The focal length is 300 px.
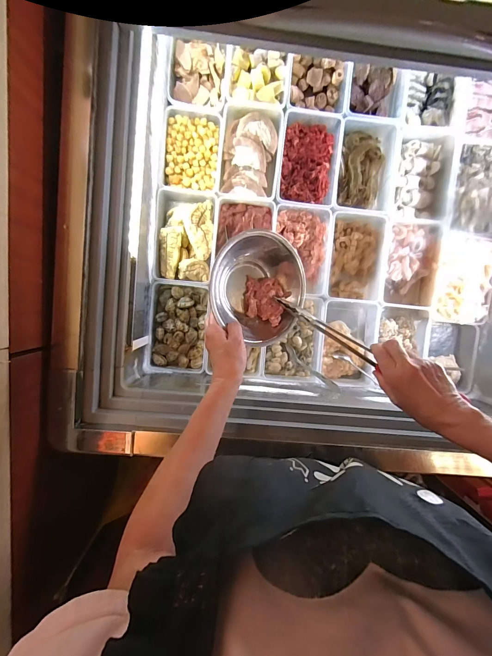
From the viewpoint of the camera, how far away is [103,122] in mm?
426

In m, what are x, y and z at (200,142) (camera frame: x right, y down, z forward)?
(-0.095, -0.388, 0.629)

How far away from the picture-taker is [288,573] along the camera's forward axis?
0.633ft

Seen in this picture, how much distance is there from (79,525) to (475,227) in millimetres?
973

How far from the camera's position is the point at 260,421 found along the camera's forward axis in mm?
493

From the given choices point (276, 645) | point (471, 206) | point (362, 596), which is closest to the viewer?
point (276, 645)

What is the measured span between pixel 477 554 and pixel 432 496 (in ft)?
0.153

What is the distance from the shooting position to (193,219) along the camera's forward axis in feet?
2.021

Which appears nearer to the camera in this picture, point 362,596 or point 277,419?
point 362,596

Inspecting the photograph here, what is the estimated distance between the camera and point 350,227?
27.03 inches

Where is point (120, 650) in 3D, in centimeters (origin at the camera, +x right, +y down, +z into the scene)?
(-6.0, 15.6, 14.5)

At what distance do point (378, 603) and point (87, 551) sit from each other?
0.600 metres

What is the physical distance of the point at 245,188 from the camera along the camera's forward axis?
635mm

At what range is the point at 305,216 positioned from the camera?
2.127 ft

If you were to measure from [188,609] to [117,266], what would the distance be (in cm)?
42.4

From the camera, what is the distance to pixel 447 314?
2.145 feet

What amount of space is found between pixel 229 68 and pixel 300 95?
0.159 meters

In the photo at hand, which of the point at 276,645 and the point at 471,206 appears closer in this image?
the point at 276,645

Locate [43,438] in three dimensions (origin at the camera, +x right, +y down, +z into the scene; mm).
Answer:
(-292, 159, 432)

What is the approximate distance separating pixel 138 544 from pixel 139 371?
334 millimetres

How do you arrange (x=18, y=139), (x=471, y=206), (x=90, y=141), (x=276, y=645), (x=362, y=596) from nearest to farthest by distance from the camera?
(x=276, y=645)
(x=362, y=596)
(x=18, y=139)
(x=90, y=141)
(x=471, y=206)

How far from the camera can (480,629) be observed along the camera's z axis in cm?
16.0

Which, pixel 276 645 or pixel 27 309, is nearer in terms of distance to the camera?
pixel 276 645
